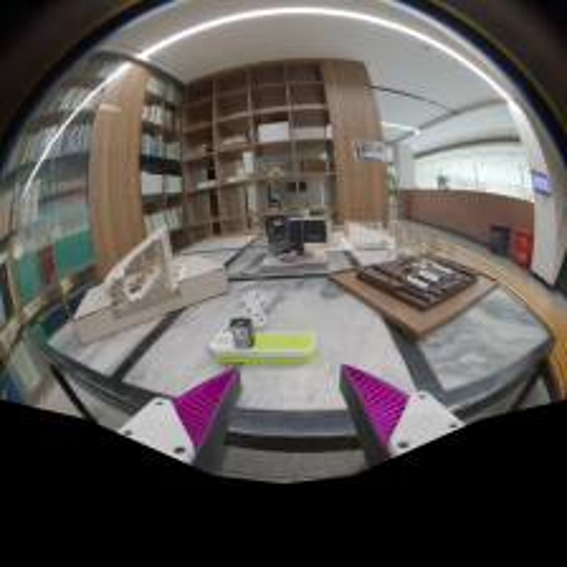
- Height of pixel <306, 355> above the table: 0.8 in
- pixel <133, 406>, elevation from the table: 0.0 in
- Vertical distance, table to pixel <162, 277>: 4.4 in
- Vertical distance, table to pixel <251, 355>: 0.8 in
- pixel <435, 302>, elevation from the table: 0.7 in
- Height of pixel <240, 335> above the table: 2.3 in
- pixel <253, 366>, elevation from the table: 0.0 in
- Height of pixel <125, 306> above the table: 2.8 in
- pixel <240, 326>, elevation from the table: 3.0 in
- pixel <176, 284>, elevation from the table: 3.1 in
